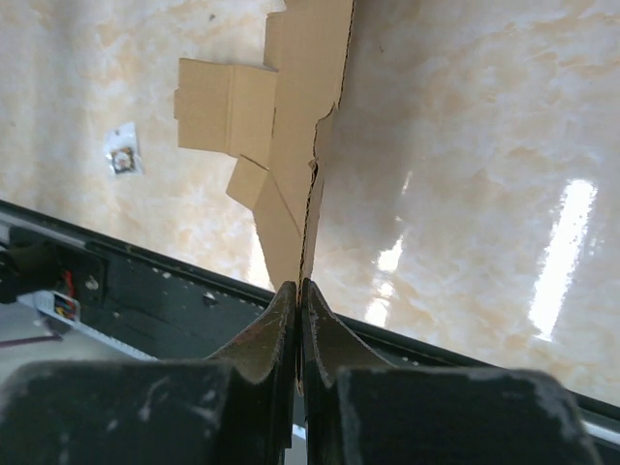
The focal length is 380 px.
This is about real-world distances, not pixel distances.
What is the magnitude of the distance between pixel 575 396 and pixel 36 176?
673 mm

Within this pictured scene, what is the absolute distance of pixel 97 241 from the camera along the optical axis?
0.499 meters

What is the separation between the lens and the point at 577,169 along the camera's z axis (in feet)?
0.918

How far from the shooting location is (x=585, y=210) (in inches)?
11.08

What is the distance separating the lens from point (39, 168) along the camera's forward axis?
521 millimetres

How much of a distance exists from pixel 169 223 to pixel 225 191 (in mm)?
90

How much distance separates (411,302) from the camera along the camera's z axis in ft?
1.128

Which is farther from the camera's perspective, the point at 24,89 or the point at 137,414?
the point at 24,89

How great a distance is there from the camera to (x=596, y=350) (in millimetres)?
292

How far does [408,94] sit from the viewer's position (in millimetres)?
319

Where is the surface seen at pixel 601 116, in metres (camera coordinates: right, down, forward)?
(0.210, -0.086, 0.270)

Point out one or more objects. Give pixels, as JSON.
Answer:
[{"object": "sheet", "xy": [291, 144]}]

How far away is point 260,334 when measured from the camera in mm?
90

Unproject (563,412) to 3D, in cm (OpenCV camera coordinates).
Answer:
(2.1, 1.5, 3.2)

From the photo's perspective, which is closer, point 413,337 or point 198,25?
point 413,337

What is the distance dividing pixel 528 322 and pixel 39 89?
62.9 centimetres

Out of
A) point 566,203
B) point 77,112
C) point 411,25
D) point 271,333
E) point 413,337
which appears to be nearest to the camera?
point 271,333

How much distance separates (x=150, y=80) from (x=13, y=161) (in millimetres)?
284
